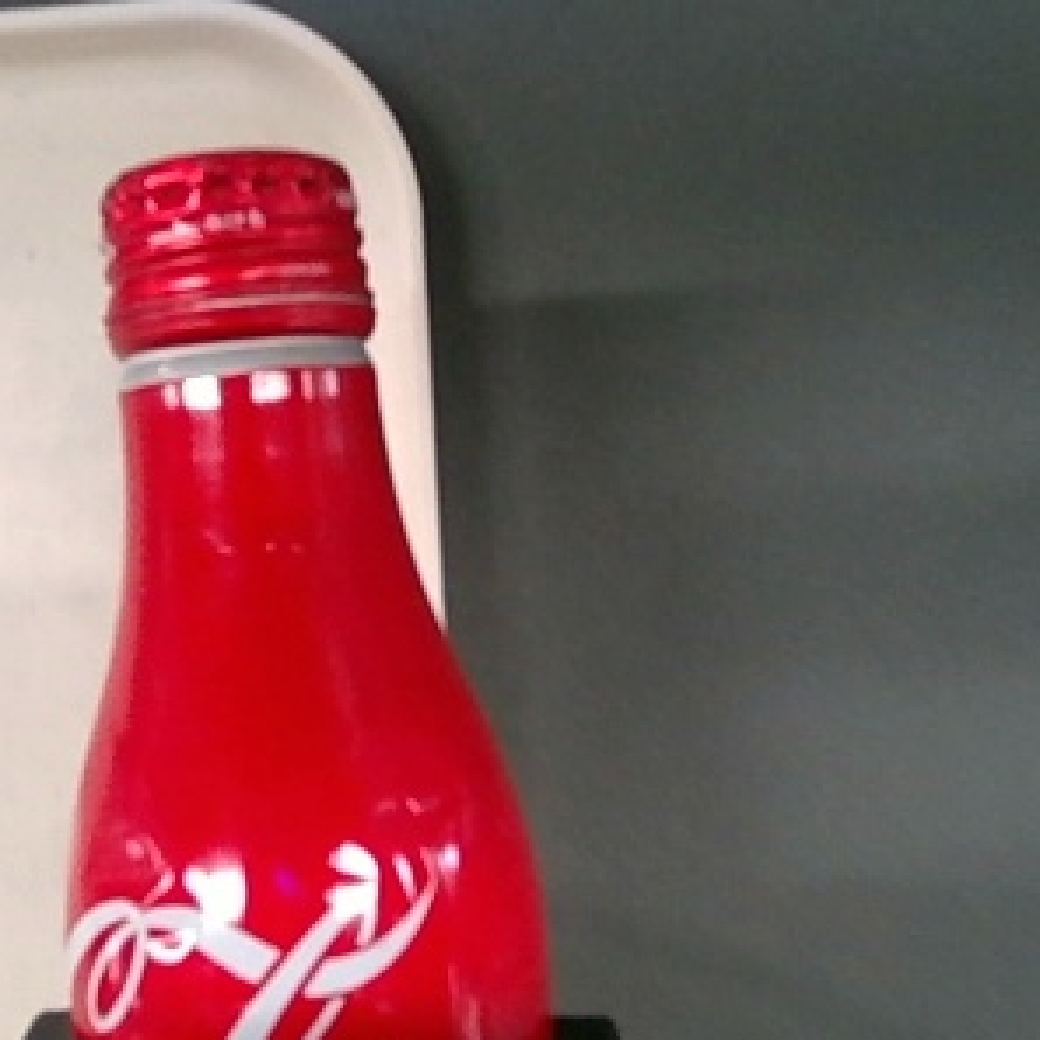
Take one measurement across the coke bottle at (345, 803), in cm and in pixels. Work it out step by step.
Actual size ~ 4.3 cm
Edges: (77, 826), (510, 790)
Size in pixels = sqrt((510 - 77)**2 + (826 - 790)**2) = 434 px
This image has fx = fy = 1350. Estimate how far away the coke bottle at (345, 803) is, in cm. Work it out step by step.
Distance = focal length * actual size / size in pixels = 1350 * 4.3 / 434 = 13.4 cm
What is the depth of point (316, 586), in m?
0.13
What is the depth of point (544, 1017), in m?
0.14
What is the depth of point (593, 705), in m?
0.22
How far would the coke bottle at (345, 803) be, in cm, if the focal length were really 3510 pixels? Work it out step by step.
Distance = focal length * actual size / size in pixels = 3510 * 4.3 / 434 = 34.8 cm
